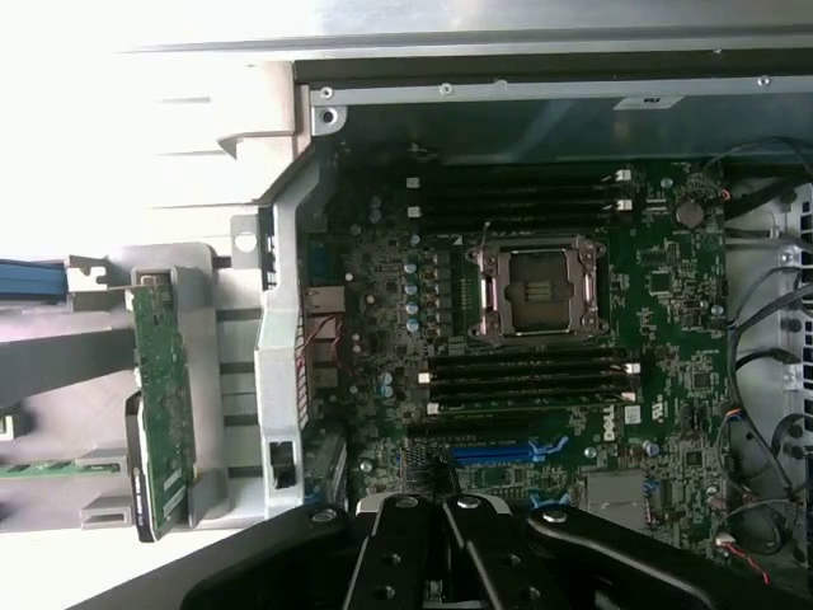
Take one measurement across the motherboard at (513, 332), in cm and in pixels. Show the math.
True size ≈ 24.8 cm
Edge pixels: (512, 168), (515, 509)
Size in the image = √((515 − 512)² + (509 − 168)²) = 341 px
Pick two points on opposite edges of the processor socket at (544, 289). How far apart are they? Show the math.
True size ≈ 8.4 cm
Edge pixels: (480, 292), (596, 288)
Size in the image = √((596 − 480)² + (292 − 288)²) = 116 px
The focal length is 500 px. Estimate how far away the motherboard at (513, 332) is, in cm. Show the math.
Depth = focal length × true size ÷ size in the image = 500 × 24.8 ÷ 341 = 36.4 cm
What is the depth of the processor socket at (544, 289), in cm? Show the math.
Depth = focal length × true size ÷ size in the image = 500 × 8.4 ÷ 116 = 36.2 cm
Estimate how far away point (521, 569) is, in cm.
8.1
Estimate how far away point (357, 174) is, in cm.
35.3
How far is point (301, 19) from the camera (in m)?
0.369
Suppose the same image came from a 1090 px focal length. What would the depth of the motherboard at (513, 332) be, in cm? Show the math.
Depth = focal length × true size ÷ size in the image = 1090 × 24.8 ÷ 341 = 79.3 cm
